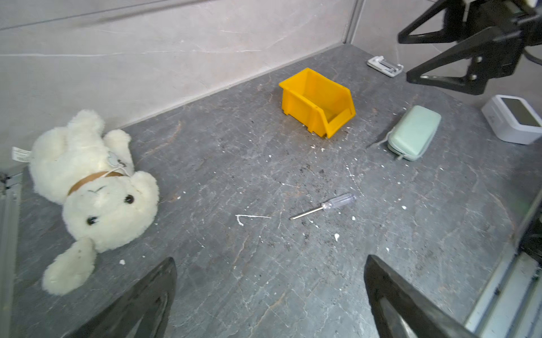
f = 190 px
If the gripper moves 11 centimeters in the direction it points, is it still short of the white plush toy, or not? Yes.
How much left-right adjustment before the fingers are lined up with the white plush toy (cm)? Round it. Left: 31 centimeters.
